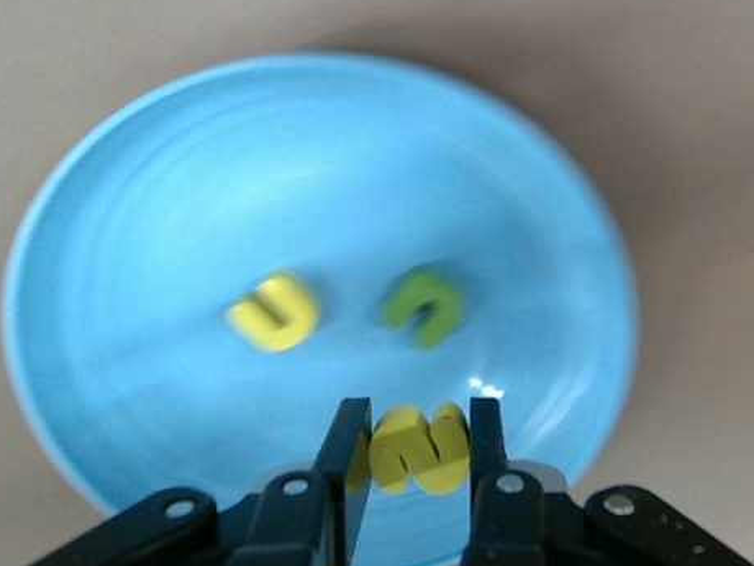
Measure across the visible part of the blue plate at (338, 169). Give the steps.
Real span ≈ 18.9 cm
Opposite edges: (4, 299), (623, 252)
Span in the image = √((623 - 4)² + (299 - 252)²) = 621 px
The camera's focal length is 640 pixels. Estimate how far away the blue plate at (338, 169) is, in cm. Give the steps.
Depth = focal length · real span / span in the image = 640 · 18.9 / 621 = 19.5 cm
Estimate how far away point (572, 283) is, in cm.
21.3
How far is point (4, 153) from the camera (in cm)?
20.2
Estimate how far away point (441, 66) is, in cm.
20.2
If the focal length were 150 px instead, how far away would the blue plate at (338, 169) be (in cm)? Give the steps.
Depth = focal length · real span / span in the image = 150 · 18.9 / 621 = 4.6 cm
